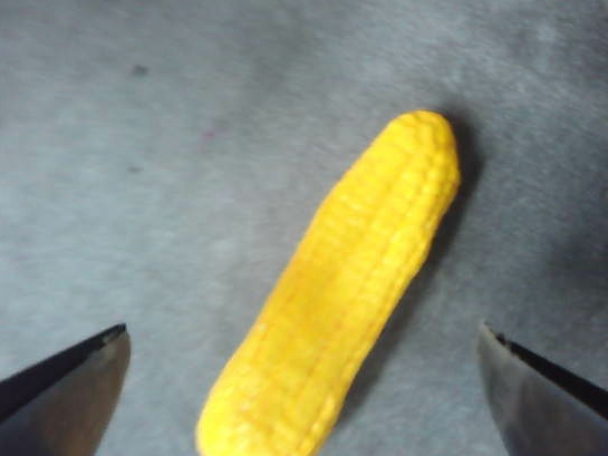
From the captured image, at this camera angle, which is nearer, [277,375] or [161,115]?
[277,375]

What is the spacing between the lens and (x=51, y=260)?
0.722 feet

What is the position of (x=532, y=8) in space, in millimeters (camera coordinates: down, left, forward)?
(-77, -80, 177)

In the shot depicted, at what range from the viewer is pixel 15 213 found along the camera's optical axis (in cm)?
22.6

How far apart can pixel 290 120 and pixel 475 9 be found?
78 millimetres

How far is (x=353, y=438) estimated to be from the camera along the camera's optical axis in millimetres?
184

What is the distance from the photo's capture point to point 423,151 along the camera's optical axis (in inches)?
6.24

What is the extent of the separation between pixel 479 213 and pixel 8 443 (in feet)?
0.50

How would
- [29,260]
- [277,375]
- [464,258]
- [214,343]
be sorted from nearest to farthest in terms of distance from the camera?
1. [277,375]
2. [464,258]
3. [214,343]
4. [29,260]

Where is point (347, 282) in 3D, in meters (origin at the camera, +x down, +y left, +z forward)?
(0.017, -0.014, 0.157)

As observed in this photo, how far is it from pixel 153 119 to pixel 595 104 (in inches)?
6.54

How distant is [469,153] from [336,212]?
5.6 centimetres

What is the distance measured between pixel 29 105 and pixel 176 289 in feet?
0.36

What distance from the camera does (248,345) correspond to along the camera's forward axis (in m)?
0.17

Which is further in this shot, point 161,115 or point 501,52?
point 161,115

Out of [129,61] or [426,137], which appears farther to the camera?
[129,61]

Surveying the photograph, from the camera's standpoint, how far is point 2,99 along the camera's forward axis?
0.23 metres

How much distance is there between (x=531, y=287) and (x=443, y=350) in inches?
1.47

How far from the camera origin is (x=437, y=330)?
179 millimetres

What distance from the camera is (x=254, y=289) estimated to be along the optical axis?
0.645 ft

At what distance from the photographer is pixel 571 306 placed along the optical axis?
0.17 meters

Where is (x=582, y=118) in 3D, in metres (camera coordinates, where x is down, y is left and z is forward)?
(-0.037, -0.094, 0.170)

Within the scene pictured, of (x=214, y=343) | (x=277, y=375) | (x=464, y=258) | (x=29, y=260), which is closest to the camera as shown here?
(x=277, y=375)
